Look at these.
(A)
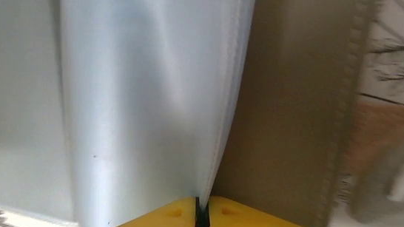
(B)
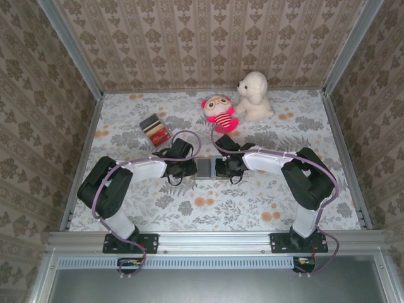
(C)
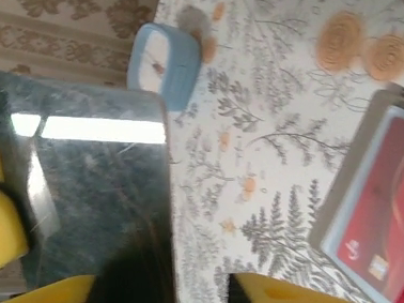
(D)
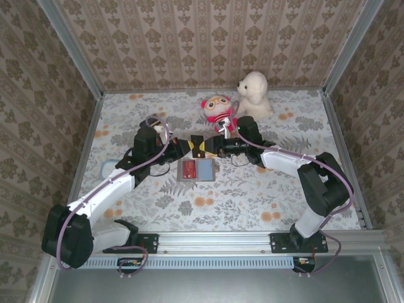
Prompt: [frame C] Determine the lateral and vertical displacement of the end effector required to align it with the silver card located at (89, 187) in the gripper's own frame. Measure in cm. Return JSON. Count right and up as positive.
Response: {"right_cm": -1.6, "up_cm": 2.5}

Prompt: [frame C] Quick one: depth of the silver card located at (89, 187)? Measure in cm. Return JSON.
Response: {"value_cm": 8.7}

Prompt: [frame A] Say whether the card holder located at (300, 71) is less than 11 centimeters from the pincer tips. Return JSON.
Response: {"value": true}

